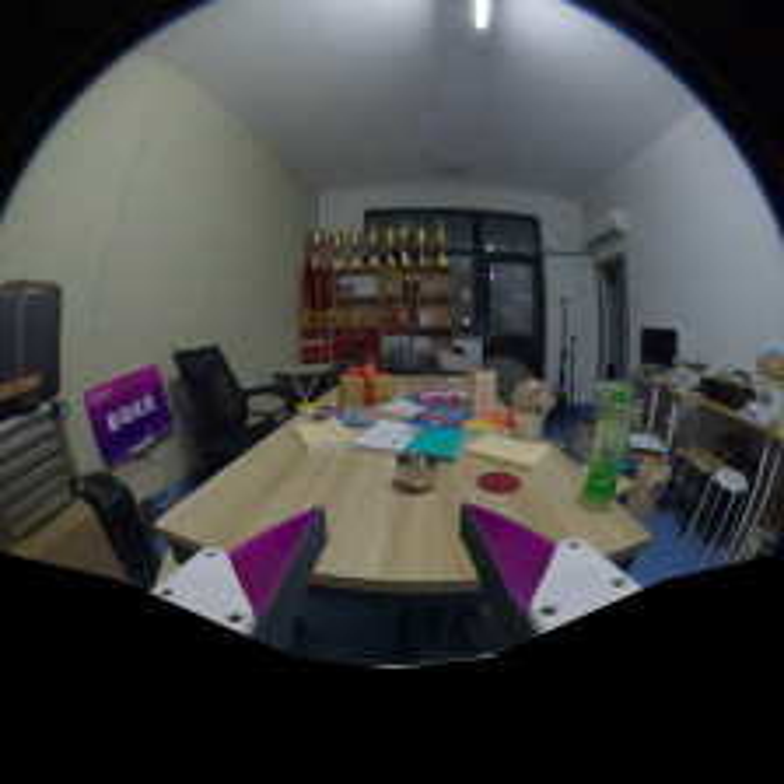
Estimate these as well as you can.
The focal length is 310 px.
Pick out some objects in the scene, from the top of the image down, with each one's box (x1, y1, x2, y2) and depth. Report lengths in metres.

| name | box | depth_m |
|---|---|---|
| black office chair | [172, 346, 298, 472] | 1.492 |
| black office chair | [382, 350, 430, 374] | 2.682 |
| gold gift box | [340, 374, 396, 406] | 1.128 |
| green plastic bottle | [581, 385, 630, 511] | 0.413 |
| yellow notepad | [294, 420, 354, 452] | 0.836 |
| teal folder | [402, 427, 466, 462] | 0.768 |
| yellow notepad | [466, 434, 550, 469] | 0.689 |
| metal bowl | [396, 452, 438, 490] | 0.538 |
| dark red round coaster | [476, 472, 522, 494] | 0.582 |

